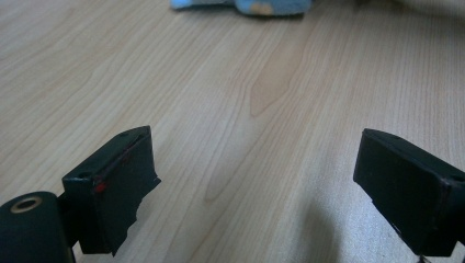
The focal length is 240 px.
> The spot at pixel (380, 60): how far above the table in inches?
about 0.0 inches
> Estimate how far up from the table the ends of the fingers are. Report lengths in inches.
about 0.8 inches
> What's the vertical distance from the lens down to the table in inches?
about 4.6 inches
